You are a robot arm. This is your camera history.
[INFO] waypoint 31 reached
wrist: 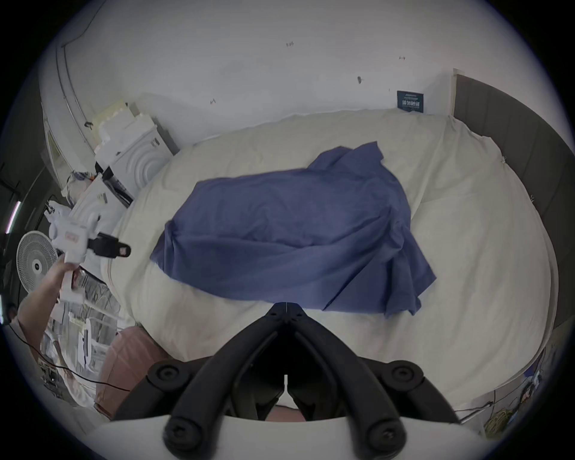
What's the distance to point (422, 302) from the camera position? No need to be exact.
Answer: 187 millimeters
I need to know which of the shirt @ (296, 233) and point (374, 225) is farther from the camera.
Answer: The shirt @ (296, 233)
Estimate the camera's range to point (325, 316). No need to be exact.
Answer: 224 millimeters
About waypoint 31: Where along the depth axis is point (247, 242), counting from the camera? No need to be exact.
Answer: 328 millimeters
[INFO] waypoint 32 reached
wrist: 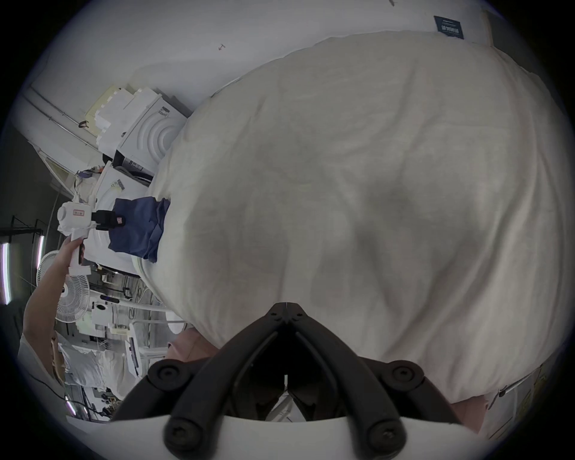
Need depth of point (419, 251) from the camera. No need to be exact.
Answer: 116 millimeters
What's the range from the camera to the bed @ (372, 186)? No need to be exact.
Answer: 157 millimeters
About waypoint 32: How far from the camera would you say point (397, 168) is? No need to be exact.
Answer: 148 millimeters
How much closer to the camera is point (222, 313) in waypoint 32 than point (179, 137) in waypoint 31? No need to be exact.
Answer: 1000 millimeters
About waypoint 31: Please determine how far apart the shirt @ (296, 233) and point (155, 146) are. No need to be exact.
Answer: 1516 millimeters
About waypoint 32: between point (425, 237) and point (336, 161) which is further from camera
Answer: Point (336, 161)
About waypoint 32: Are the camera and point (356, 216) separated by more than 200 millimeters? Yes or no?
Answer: No
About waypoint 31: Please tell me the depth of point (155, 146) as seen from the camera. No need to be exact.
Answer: 1041 millimeters
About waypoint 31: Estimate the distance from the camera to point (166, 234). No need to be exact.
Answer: 415 millimeters
